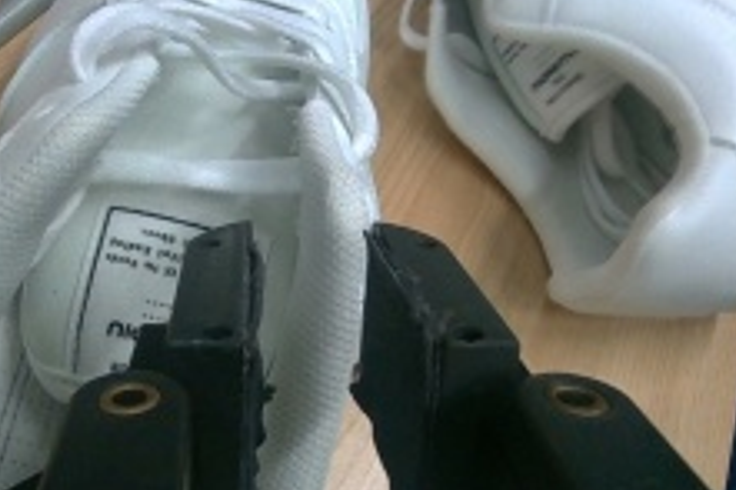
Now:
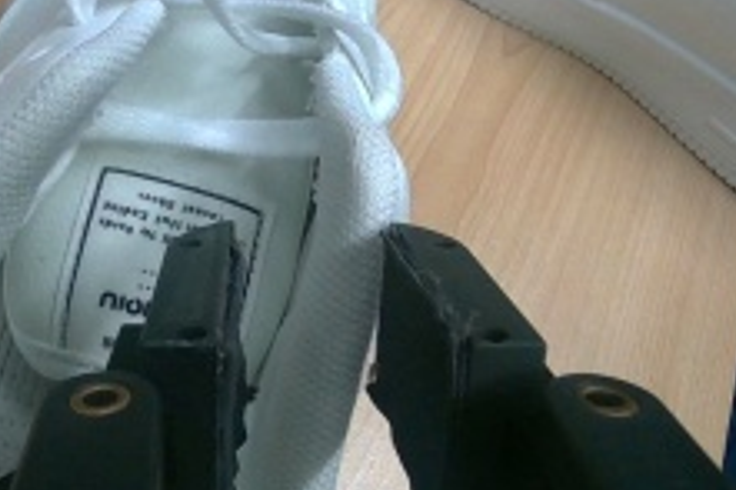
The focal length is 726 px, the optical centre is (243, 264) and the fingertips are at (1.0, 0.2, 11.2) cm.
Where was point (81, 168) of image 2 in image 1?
[90, 207]
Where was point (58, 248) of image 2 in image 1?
[69, 281]
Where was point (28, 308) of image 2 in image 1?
[42, 337]
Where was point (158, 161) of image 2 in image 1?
[159, 200]
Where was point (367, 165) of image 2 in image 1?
[342, 202]
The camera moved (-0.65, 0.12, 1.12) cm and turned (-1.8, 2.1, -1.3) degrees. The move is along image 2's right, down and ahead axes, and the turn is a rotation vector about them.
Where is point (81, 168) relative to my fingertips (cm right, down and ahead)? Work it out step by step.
Same point in image 1: (90, 207)
Lens distortion: small
Without the rotation = (90, 207) rotated by (1.8, -2.1, 1.3) degrees = (63, 180)
Shift in x = 63 - 81 = -18 px
Pixels from centre = 63 - 243 = -180 px
Depth = (focal length * move right - pixels from centre * move ahead) / shift = (726 * (-0.65) - (-180) * 1.12) / (-18) = (-471.9 - (-201.6)) / (-18) = -270.3 / (-18) = 15.0 cm
Right of the camera = (x - centre x) * depth / focal length = (81 - 243) * 15.0 / 726 = -3.3 cm
Down from the camera = (y - centre y) * depth / focal length = (168 - 264) * 15.0 / 726 = -2.0 cm
Offset = (right, down, depth) - fingertips = (-3.3, -2.0, 15.0) - (1.0, 0.2, 11.2) = (-4.3, -2.2, 3.8) cm
Between the fingers? no
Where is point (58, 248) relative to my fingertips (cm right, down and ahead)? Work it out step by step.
Same point in image 1: (69, 281)
Lens distortion: small
Without the rotation = (69, 281) rotated by (1.8, -2.1, 1.3) degrees = (41, 254)
Shift in x = 41 - 58 = -17 px
Pixels from centre = 41 - 243 = -202 px
Depth = (focal length * move right - pixels from centre * move ahead) / shift = (726 * (-0.65) - (-202) * 1.12) / (-17) = (-471.9 - (-226.24)) / (-17) = -245.66 / (-17) = 14.5 cm
Right of the camera = (x - centre x) * depth / focal length = (58 - 243) * 14.5 / 726 = -3.7 cm
Down from the camera = (y - centre y) * depth / focal length = (248 - 264) * 14.5 / 726 = -0.3 cm
Offset = (right, down, depth) - fingertips = (-3.7, -0.3, 14.5) - (1.0, 0.2, 11.2) = (-4.7, -0.5, 3.3) cm
Between the fingers? no
